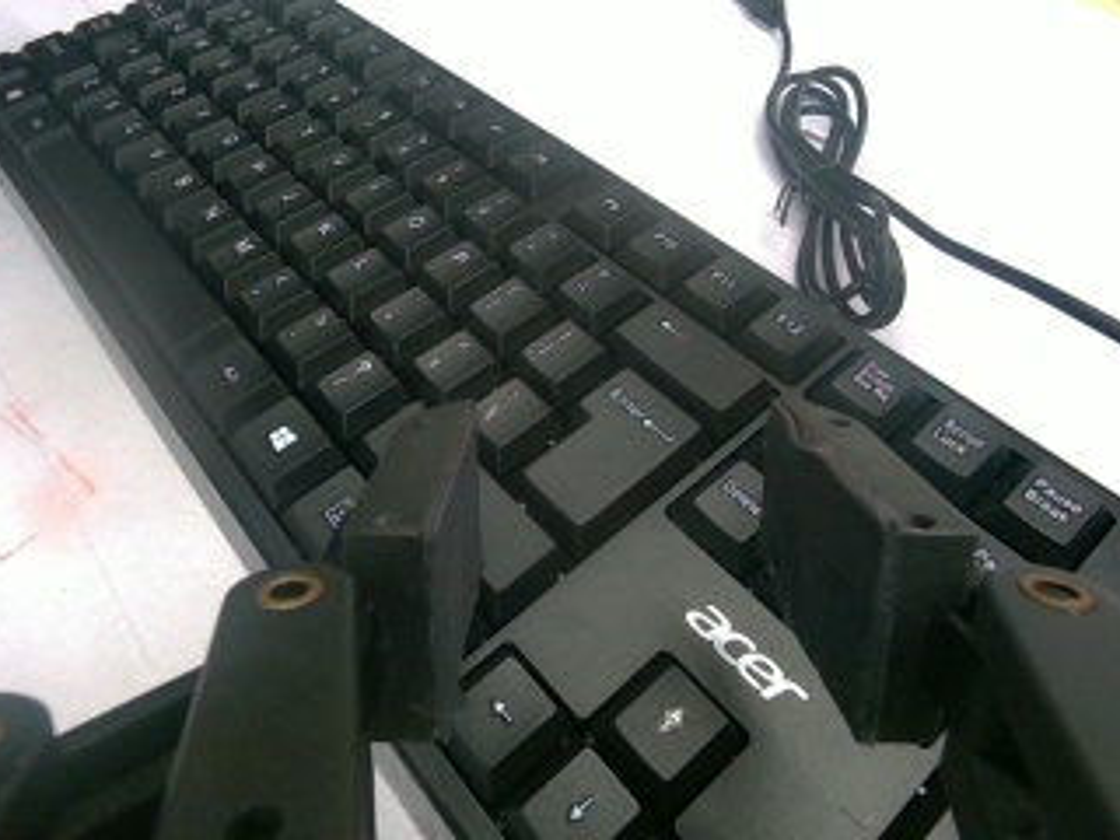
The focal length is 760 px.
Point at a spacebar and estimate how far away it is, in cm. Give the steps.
Pixel: (162, 288)
Edge pixels: (98, 268), (151, 228)
Span in pixels = √((151 − 98)² + (268 − 228)²) = 66 px
True span ≈ 1.7 cm
Distance = focal length × true span ÷ span in pixels = 760 × 1.7 ÷ 66 = 19.6 cm
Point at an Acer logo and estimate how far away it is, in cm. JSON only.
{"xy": [708, 621], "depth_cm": 13.1}
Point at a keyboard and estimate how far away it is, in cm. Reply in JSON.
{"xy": [351, 253], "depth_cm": 19.1}
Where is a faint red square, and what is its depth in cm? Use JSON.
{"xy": [8, 484], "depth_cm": 17.4}
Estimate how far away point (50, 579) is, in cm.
15.9
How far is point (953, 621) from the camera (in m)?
0.071
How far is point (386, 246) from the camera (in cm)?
19.3
